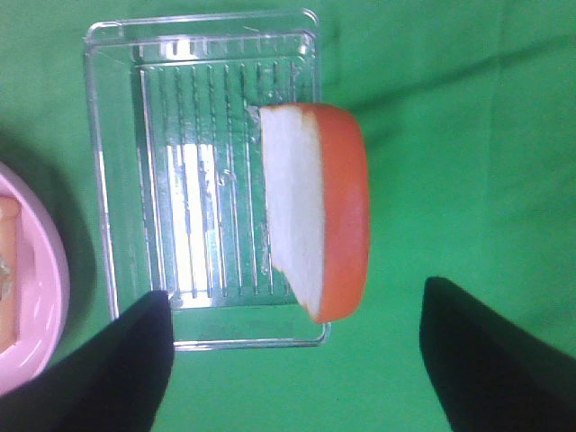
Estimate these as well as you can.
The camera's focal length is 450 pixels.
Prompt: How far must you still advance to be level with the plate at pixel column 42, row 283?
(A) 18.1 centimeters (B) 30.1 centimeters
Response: A

